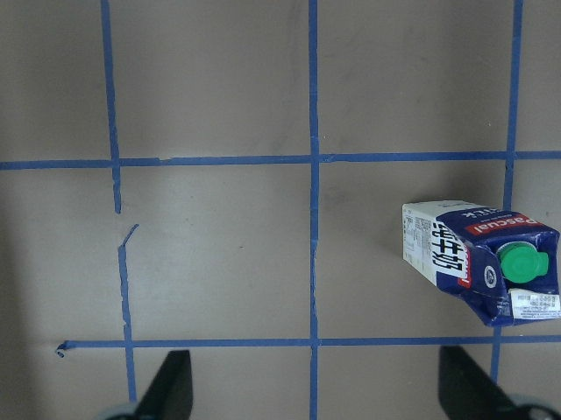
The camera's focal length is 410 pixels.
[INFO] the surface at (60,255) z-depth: 52.0 centimetres
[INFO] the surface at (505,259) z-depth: 31.9 centimetres
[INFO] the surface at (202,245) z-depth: 51.6 centimetres
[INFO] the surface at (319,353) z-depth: 53.8 centimetres
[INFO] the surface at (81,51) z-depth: 48.0 centimetres
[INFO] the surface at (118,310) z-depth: 53.1 centimetres
